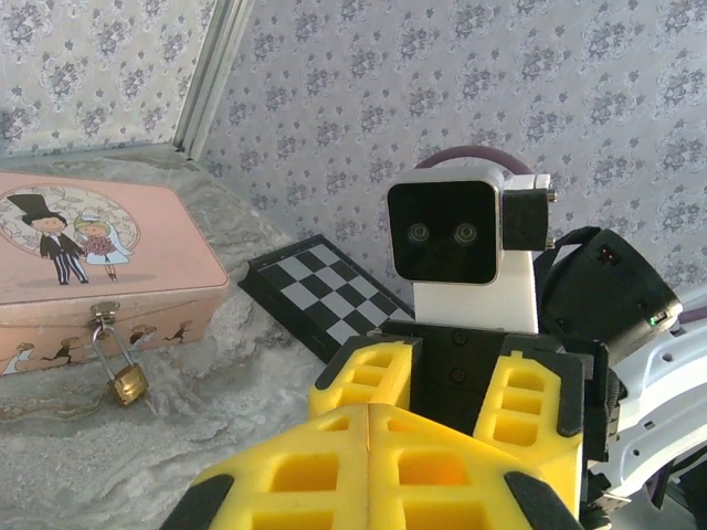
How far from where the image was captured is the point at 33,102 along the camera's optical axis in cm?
56.0

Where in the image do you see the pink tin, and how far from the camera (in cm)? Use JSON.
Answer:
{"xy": [101, 265], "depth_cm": 38.1}

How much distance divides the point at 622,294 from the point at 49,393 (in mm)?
428

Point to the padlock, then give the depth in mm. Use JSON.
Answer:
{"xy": [130, 384], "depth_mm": 382}

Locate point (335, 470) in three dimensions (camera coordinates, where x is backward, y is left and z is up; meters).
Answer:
(-0.068, 0.004, -0.032)

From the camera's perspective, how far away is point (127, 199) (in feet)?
1.53

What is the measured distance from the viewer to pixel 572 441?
0.347ft

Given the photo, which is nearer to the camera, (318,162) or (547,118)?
(547,118)

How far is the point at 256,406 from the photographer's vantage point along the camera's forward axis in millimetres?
451

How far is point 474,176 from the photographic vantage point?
6.04 inches

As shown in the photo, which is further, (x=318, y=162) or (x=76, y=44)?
(x=318, y=162)

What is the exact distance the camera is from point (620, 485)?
37.6 cm

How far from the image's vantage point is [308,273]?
61.4cm

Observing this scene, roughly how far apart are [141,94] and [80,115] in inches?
4.28

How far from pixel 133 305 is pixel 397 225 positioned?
0.30 metres

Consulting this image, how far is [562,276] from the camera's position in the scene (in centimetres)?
22.9

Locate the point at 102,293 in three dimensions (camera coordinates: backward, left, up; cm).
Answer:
(-35.8, 21.4, -2.3)

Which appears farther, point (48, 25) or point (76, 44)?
point (76, 44)

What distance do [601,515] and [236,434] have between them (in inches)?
13.49
